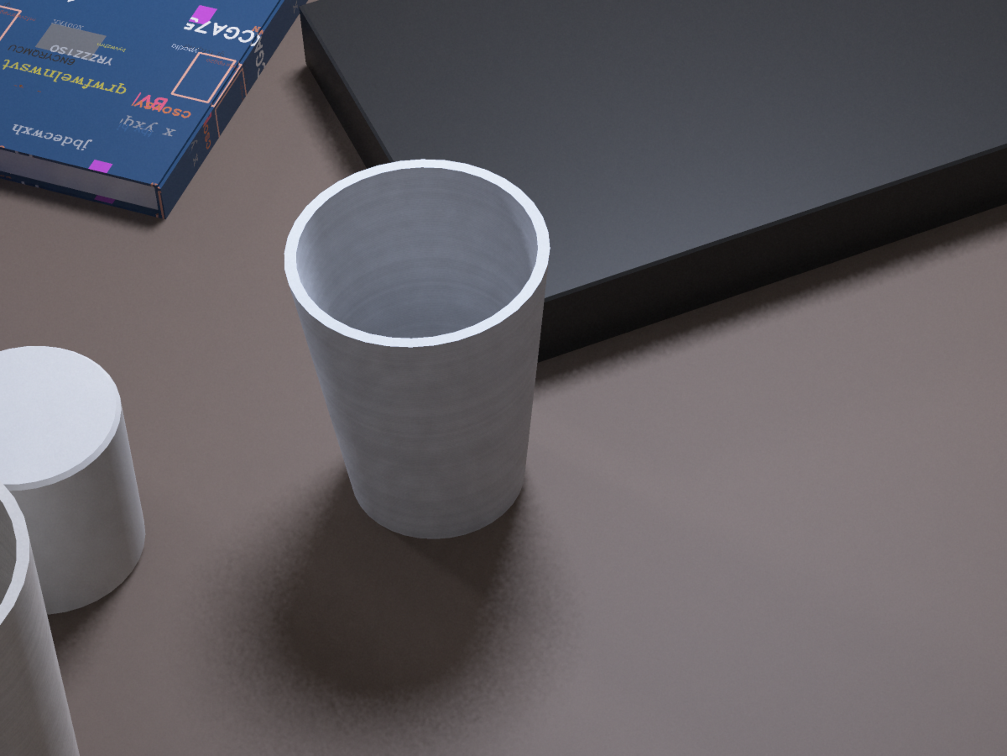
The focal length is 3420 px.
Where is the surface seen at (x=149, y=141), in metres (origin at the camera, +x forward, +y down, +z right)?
(0.995, -0.069, -0.103)

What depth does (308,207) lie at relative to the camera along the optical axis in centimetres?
87.0

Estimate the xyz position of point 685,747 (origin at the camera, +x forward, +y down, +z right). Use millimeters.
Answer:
(852, 92, 45)

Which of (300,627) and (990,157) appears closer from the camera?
(300,627)

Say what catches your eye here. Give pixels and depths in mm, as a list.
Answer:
- cup (423, 278): 901 mm

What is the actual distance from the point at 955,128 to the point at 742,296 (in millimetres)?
78

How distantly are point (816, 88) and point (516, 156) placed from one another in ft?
0.293

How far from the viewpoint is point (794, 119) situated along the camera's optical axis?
0.971m

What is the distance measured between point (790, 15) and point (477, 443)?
20.0 cm

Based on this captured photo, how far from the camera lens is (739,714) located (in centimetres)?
85.8

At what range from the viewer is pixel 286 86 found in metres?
1.028

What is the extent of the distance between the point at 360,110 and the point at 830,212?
0.140 meters

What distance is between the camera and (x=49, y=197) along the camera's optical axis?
3.280 feet

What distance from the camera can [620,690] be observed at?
865 millimetres

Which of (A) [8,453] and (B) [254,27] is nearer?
(A) [8,453]

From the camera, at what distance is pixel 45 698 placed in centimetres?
80.5

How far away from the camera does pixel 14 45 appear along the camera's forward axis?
1.027 m

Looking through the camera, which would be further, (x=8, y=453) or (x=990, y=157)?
(x=990, y=157)
